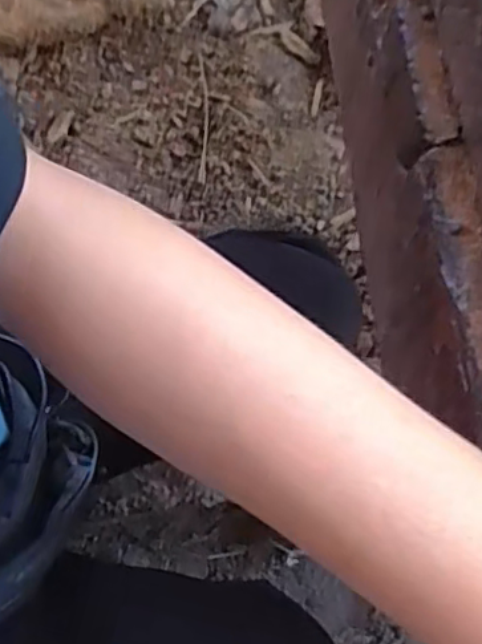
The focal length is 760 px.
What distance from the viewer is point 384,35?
0.875 feet

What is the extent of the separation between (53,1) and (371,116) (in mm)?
700

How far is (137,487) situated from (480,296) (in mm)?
469

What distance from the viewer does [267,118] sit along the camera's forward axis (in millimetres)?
875

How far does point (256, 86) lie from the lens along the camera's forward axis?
890 millimetres

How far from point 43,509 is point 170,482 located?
0.624 feet

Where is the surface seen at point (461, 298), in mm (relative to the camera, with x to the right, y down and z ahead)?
(65, -6, 227)

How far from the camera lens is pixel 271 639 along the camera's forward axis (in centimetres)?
53.9

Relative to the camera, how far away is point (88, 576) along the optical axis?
1.771 feet

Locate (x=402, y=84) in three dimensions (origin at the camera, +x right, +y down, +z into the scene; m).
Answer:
(0.051, -0.074, 0.250)

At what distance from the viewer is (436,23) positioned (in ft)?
0.810

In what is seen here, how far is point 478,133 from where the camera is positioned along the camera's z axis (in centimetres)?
22.8

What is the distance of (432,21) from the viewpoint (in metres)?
0.249

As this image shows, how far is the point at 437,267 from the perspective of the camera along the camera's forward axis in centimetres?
23.5

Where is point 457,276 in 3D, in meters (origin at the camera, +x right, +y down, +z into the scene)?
(0.064, -0.012, 0.229)
